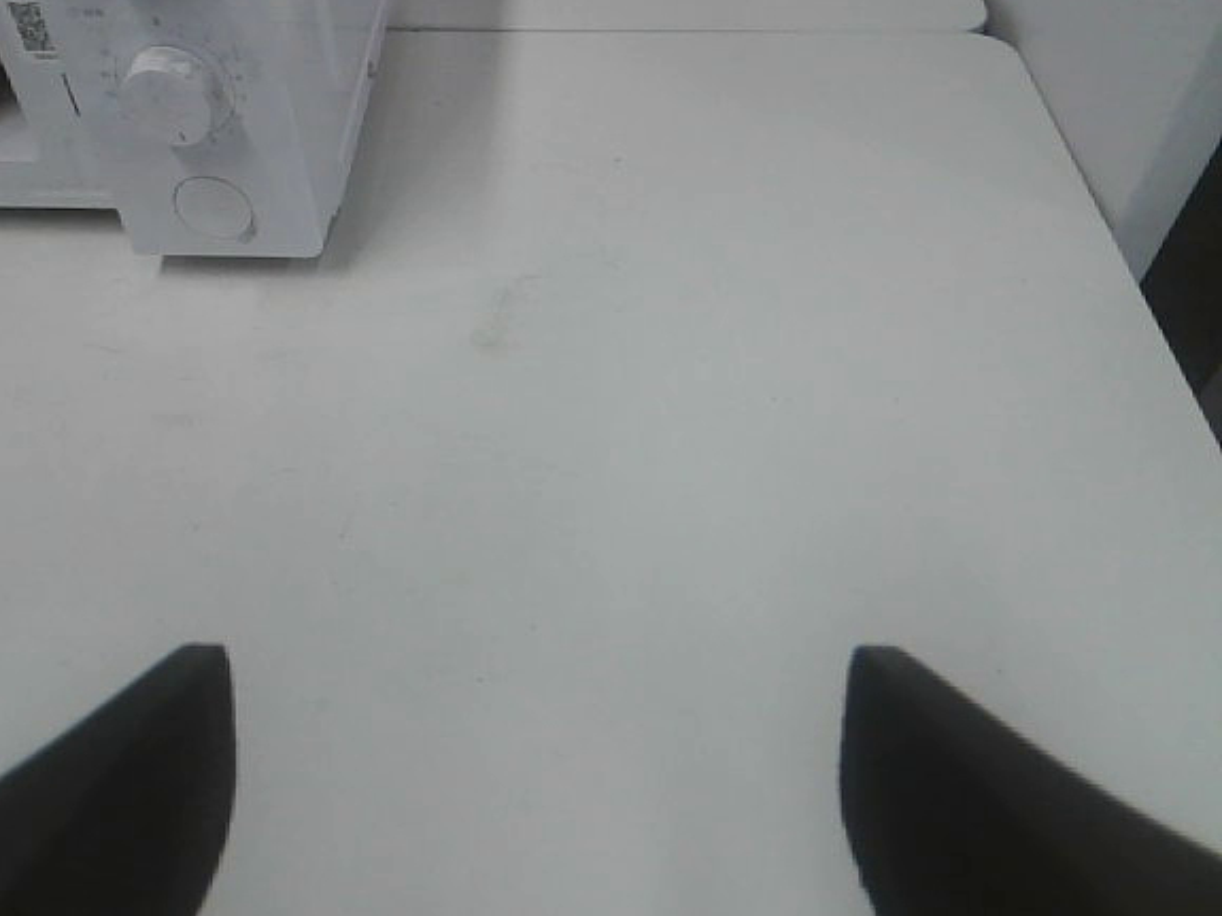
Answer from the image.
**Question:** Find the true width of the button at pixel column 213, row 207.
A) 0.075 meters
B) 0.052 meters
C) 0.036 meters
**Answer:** C

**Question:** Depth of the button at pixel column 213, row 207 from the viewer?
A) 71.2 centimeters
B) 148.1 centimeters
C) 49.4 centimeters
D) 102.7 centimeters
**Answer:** C

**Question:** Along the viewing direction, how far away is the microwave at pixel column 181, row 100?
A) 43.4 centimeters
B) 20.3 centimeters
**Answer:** A

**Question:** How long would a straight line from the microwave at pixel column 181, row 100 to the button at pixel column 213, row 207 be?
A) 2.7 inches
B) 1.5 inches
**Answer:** A

